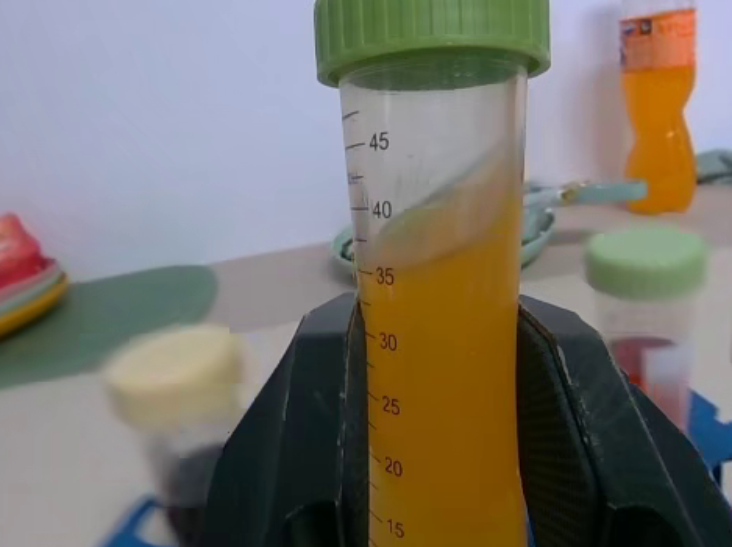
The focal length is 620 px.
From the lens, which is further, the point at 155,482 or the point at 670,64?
the point at 670,64

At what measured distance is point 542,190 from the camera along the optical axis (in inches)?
19.60

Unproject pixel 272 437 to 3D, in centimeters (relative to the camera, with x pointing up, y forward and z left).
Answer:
(-1.7, 6.5, 1.0)

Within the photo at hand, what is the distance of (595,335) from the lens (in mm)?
76

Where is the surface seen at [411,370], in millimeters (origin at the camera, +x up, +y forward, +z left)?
(-13, 85, -6)

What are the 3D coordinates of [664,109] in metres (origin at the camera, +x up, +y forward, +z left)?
(0.141, 0.519, -0.255)

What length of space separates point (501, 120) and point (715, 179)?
0.614m

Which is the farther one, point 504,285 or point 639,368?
point 639,368

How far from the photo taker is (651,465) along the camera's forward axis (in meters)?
0.060

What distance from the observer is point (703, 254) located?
176 millimetres

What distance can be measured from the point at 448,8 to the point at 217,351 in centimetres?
11.7

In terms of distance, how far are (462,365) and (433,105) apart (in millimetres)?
35

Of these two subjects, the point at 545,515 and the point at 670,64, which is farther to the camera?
the point at 670,64

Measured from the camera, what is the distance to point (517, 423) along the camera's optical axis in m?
0.089

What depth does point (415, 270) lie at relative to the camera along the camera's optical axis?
0.082 meters

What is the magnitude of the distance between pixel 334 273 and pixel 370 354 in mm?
449

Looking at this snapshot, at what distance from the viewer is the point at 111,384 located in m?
0.153

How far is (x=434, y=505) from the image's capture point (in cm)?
8.9

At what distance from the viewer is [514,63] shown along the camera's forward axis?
79 millimetres

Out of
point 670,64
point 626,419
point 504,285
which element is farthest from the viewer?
point 670,64

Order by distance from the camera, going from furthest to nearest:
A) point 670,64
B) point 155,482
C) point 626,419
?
point 670,64, point 155,482, point 626,419

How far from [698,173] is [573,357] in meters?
0.606

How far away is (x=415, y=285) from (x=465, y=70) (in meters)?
0.028
